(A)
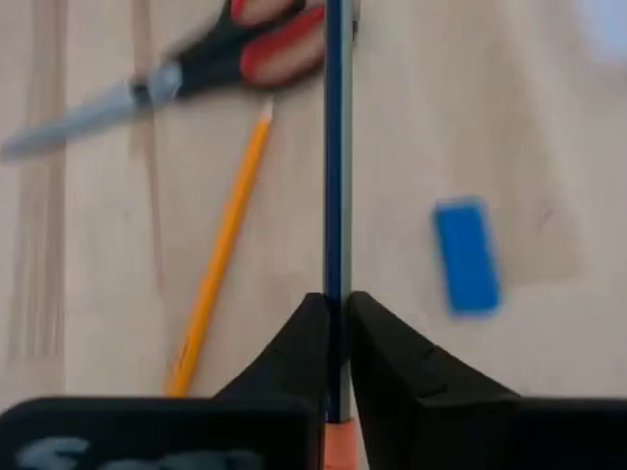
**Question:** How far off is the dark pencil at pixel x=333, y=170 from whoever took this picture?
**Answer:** 3.9 inches.

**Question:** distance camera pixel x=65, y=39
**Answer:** 8.9 inches.

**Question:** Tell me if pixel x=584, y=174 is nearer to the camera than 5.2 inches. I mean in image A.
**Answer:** No.

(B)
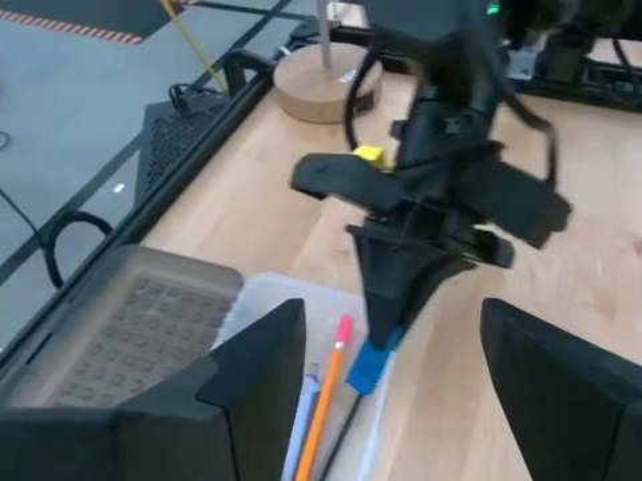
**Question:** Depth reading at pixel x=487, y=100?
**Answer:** 10.0 inches.

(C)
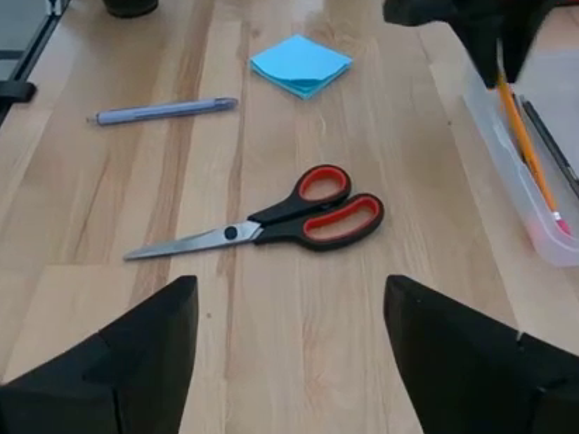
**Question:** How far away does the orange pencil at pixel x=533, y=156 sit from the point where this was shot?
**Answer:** 15.1 inches.

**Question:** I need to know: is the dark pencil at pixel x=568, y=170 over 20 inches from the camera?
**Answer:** No.

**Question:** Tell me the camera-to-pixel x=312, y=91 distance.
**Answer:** 17.4 inches.

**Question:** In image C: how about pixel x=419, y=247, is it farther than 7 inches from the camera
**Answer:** Yes.

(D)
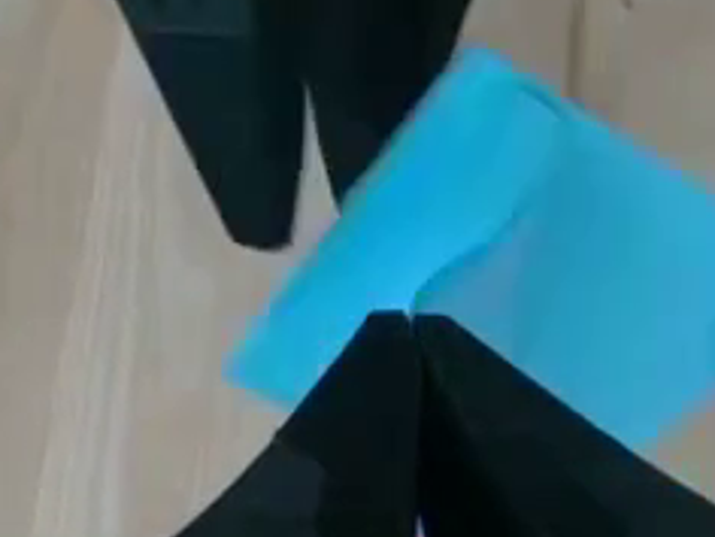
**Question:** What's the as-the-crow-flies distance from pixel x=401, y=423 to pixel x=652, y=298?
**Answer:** 3.1 inches.

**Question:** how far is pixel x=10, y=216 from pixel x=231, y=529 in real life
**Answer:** 10.4 inches.

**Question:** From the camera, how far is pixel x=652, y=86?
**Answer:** 10.6 inches.

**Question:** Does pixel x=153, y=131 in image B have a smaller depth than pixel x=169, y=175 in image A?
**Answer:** No.

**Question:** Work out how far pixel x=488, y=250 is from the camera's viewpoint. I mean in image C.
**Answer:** 13.6 inches.

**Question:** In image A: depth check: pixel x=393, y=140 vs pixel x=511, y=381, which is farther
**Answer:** Pixel x=393, y=140.

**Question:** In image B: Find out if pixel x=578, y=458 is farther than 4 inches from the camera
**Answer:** No.

